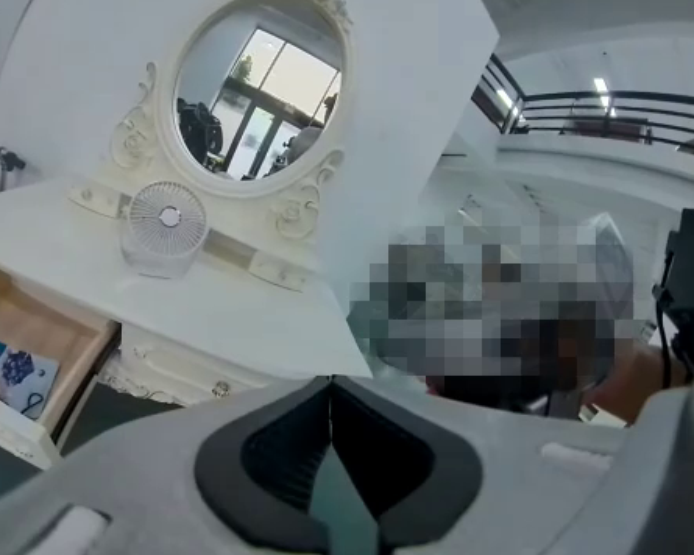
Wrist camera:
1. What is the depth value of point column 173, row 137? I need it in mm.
approximately 484 millimetres
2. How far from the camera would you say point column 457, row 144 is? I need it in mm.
approximately 2550 millimetres
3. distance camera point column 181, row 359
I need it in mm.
approximately 345 millimetres
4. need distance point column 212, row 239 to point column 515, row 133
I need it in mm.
approximately 3618 millimetres
